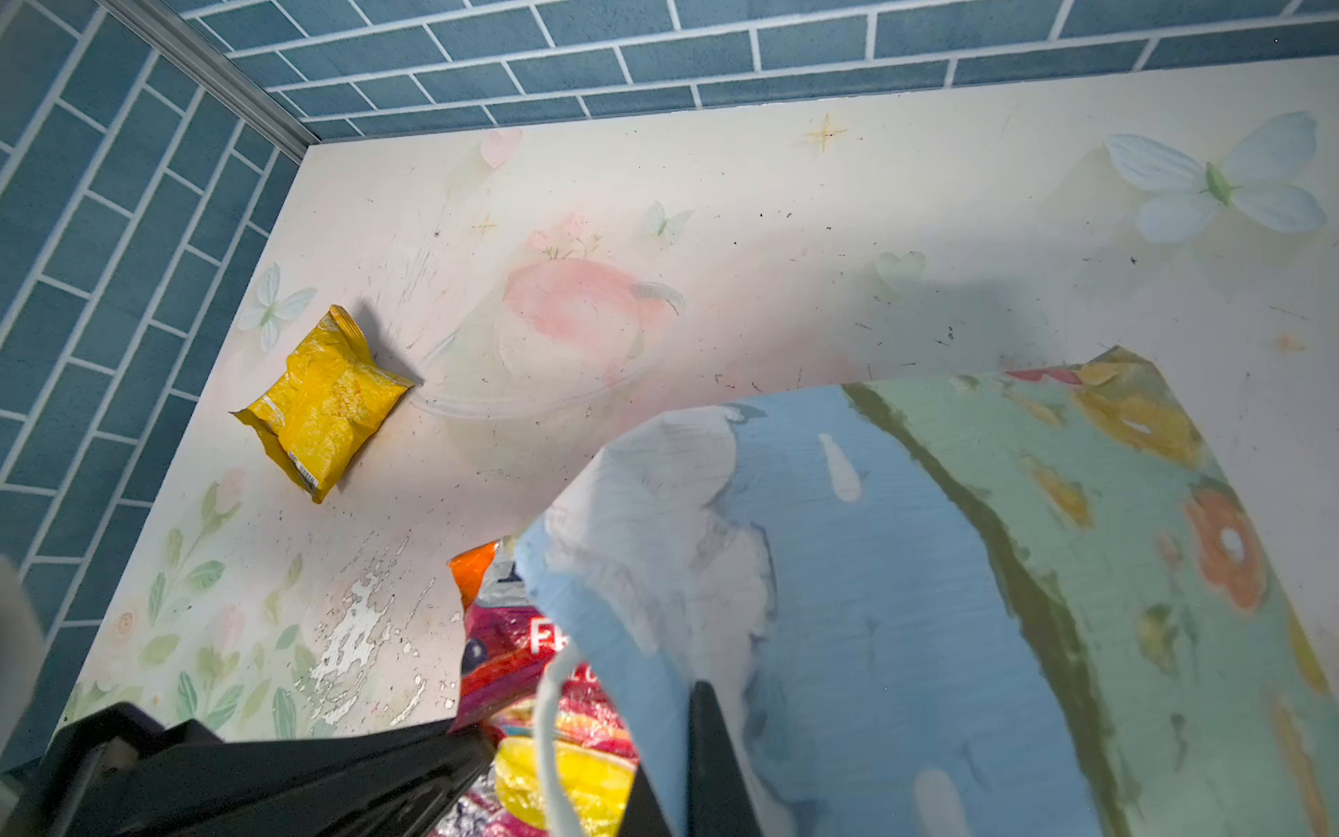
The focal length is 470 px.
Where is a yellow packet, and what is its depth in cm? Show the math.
Pixel: (328, 405)
Opposite edges: (286, 366), (366, 439)
Size in the image = sqrt((366 - 286)^2 + (439 - 366)^2) = 108 px
Physical size ≈ 10.2 cm
Depth = focal length * physical size / size in the image = 470 * 10.2 / 108 = 44.4 cm
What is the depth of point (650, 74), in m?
0.442
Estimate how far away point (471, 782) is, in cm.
12.4
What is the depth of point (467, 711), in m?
0.125
